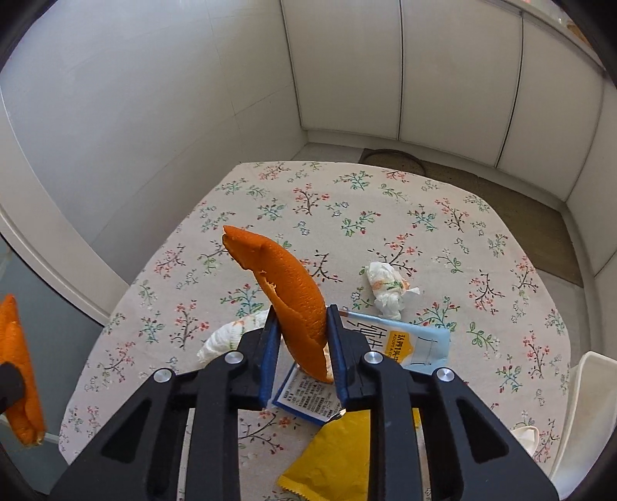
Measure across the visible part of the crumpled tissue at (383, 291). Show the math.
Physical size ≈ 3.6 cm
Edge pixels: (374, 304), (399, 273)
Size in pixels = √((399 - 374)² + (304 - 273)²) = 40 px
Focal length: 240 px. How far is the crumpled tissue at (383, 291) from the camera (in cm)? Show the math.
Distance = focal length × physical size / size in pixels = 240 × 3.6 / 40 = 21.6 cm
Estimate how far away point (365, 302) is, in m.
0.23
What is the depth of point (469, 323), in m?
0.19
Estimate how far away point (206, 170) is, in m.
0.53
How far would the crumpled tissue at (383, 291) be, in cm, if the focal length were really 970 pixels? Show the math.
Distance = focal length × physical size / size in pixels = 970 × 3.6 / 40 = 87.3 cm
